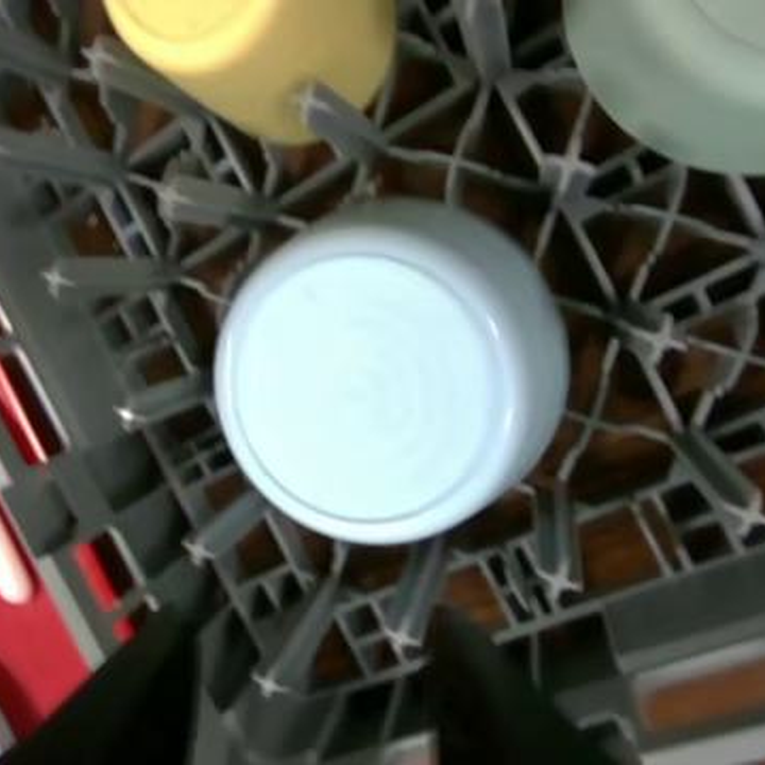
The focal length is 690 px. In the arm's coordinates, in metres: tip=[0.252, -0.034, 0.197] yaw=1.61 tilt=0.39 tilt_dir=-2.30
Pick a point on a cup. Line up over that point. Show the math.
Cup: pixel (389, 372)
Spot straight below the gripper: (421, 441)
Gap right in the image ≈ -0.010 m
Gap up in the image ≈ 0.020 m
Image right, in the arm's axes = (cos(yaw), sin(yaw)) = (cos(1.61), sin(1.61)) = (-0.039, 0.999)
Image up, in the arm's axes = (-sin(yaw), cos(yaw)) = (-0.999, -0.039)
Move = gap right · image right + gap up · image up = -0.010 · (-0.039, 0.999) + 0.020 · (-0.999, -0.039) = (-0.020, -0.011) m
Target = tip + move = (0.252, -0.034) + (-0.020, -0.011) = (0.232, -0.045) m
Length of the move = √((-0.020)² + (-0.011)²) = 0.023 m
Lined up before the move (within 0.02 m)? 0.023 ≥ 0.02, so no
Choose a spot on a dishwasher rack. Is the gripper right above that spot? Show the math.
Dishwasher rack: pixel (115, 202)
Spot straight below the gripper: (421, 441)
Gap right in the image ≈ -0.151 m
Gap up in the image ≈ 0.079 m
Image right, in the arm's axes = (cos(yaw), sin(yaw)) = (cos(1.61), sin(1.61)) = (-0.039, 0.999)
Image up, in the arm's axes = (-sin(yaw), cos(yaw)) = (-0.999, -0.039)
Move = gap right · image right + gap up · image up = -0.151 · (-0.039, 0.999) + 0.079 · (-0.999, -0.039) = (-0.073, -0.154) m
Target = tip + move = (0.252, -0.034) + (-0.073, -0.154) = (0.179, -0.188) m
Length of the move = √((-0.073)² + (-0.154)²) = 0.170 m
Lined up (within 0.02 m)? 0.170 ≥ 0.02, so no
